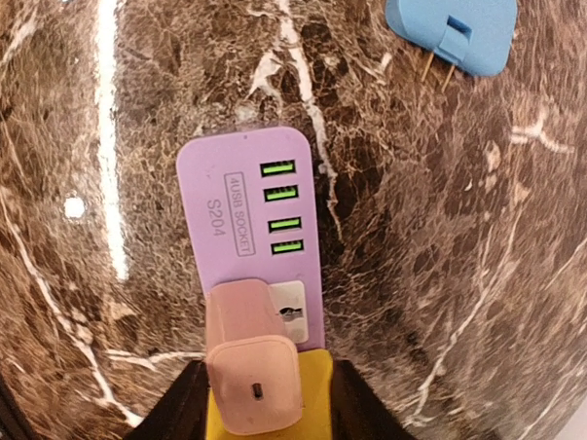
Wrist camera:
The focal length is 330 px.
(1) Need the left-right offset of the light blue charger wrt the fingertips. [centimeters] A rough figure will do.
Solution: 8 centimeters right
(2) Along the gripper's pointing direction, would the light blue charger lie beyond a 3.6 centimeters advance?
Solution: yes
